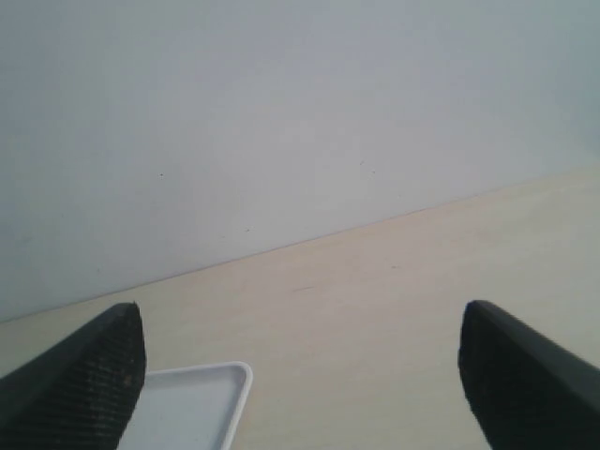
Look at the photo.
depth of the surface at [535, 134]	67.1 cm
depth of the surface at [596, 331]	39.7 cm
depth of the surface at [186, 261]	73.6 cm
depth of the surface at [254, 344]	51.6 cm
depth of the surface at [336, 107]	64.9 cm
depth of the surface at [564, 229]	55.8 cm
